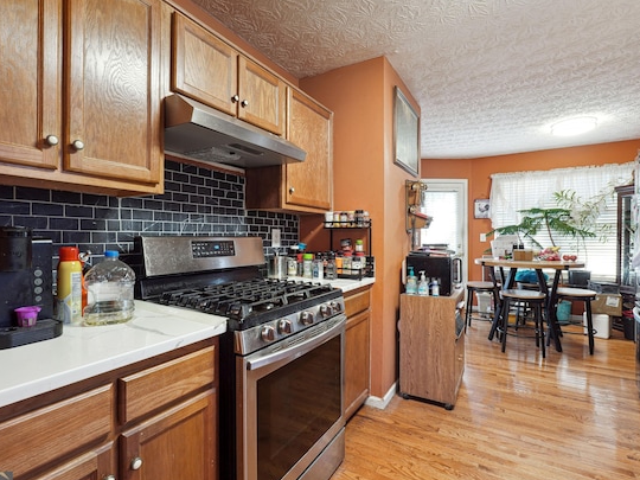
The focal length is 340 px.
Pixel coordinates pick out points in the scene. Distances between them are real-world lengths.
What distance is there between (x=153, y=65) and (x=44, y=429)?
1232 millimetres

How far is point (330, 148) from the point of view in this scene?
2502 millimetres

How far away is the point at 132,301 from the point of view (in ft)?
4.20

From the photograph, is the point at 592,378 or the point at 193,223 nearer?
the point at 193,223

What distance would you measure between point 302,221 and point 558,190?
13.5 ft

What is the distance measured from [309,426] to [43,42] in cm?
169

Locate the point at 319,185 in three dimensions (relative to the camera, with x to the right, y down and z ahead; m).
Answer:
(0.00, -0.38, 2.40)

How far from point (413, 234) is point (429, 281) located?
667mm

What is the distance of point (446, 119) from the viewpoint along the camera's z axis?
3.71 m

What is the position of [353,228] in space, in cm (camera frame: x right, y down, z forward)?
(24, -8, 244)

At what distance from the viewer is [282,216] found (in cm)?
258

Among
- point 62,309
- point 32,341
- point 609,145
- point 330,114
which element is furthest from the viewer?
point 609,145

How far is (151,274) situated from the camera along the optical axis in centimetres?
154

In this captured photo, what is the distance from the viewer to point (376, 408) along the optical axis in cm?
235

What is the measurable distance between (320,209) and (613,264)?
453cm

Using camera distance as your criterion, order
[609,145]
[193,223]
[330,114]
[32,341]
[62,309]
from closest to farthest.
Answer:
[32,341] → [62,309] → [193,223] → [330,114] → [609,145]

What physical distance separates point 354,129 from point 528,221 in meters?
3.61

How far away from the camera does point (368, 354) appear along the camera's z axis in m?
2.30

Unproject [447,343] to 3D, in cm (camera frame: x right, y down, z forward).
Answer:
(86, 70, 233)

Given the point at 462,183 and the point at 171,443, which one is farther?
the point at 462,183

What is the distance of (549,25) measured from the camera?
210 cm

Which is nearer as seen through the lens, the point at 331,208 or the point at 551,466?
the point at 551,466

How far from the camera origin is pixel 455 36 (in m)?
2.18
